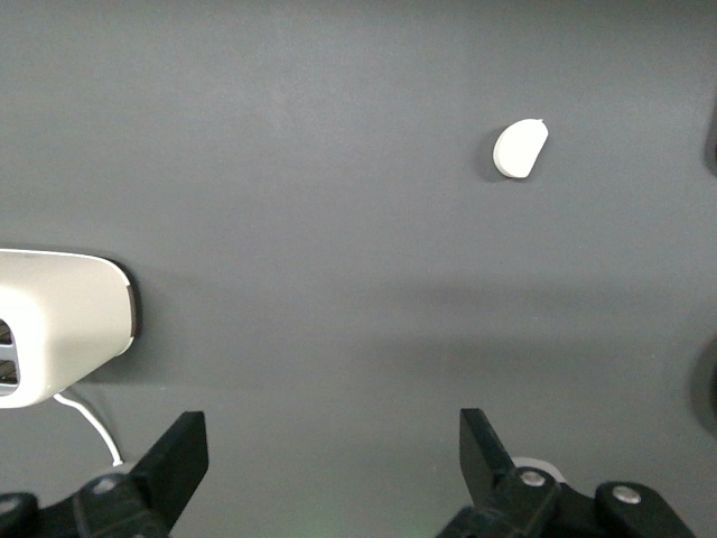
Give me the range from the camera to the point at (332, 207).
52.2 cm

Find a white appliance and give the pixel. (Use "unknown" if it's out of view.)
(57, 325)

